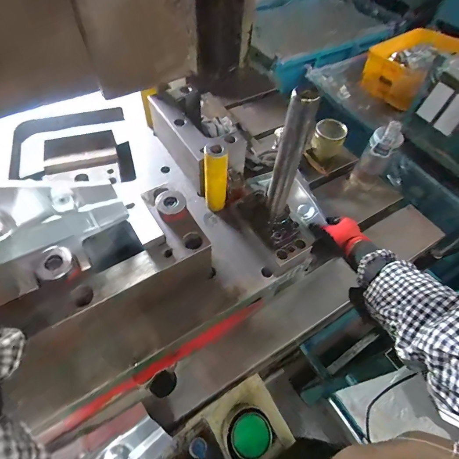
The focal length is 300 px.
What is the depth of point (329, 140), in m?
0.80
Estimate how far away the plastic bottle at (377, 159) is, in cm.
78.9
